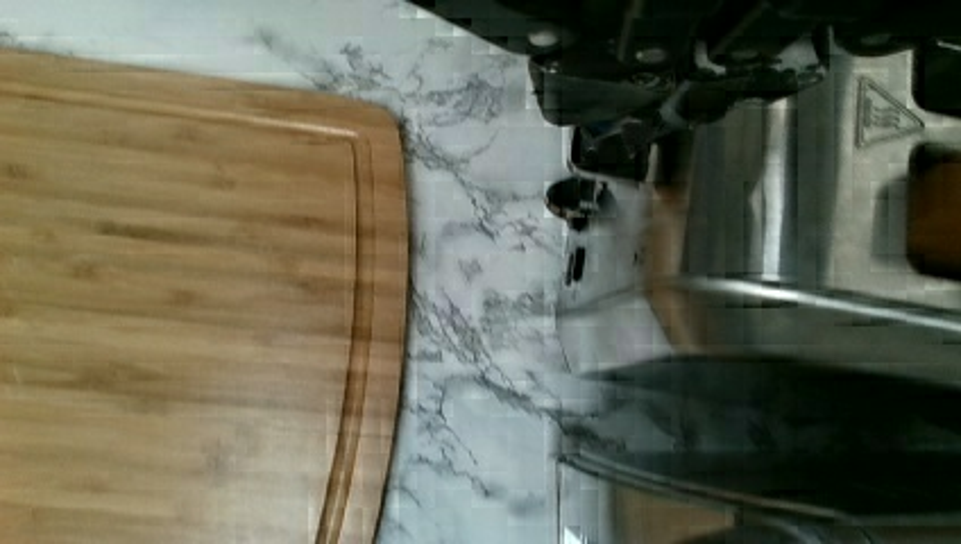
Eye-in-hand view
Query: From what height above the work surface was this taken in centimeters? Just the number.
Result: 36.9
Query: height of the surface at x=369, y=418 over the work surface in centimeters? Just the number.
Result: 1.7
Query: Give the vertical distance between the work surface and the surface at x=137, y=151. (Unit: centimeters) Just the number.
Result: 1.9
